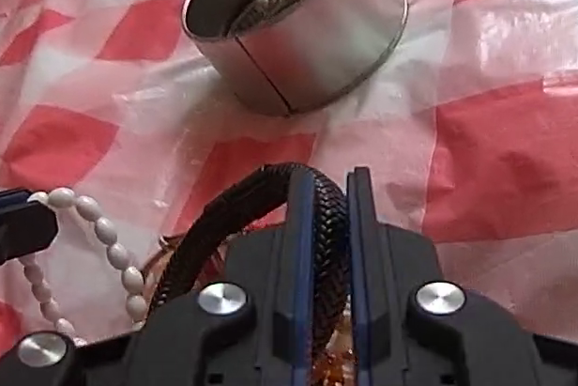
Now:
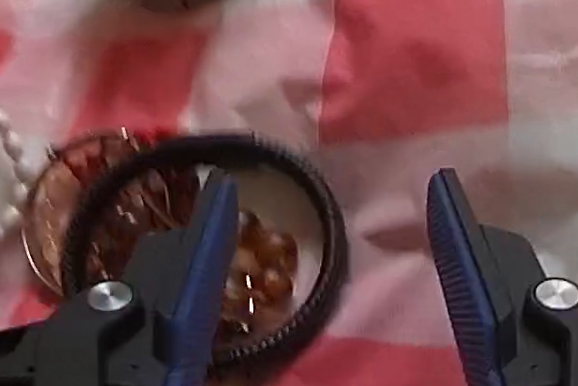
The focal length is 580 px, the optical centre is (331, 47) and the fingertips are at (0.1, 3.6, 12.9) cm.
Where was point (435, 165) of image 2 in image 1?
[529, 264]
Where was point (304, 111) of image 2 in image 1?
[408, 214]
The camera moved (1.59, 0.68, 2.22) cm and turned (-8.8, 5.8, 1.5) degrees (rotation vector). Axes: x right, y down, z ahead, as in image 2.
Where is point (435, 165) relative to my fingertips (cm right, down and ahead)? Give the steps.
In image 1: (529, 264)
Lens distortion: too large to triangulate
Estimated depth: about 14.2 cm
Right of the camera = (x - centre x) * depth / focal length = (435 - 331) * 14.2 / 580 = 2.5 cm
Down from the camera = (y - centre y) * depth / focal length = (165 - 47) * 14.2 / 580 = 2.9 cm
From the fingertips = (right, down, depth) - fingertips = (2.5, 2.9, 14.2) - (0.1, 3.6, 12.9) = (2.4, -0.7, 1.3) cm
Between the fingers? maybe
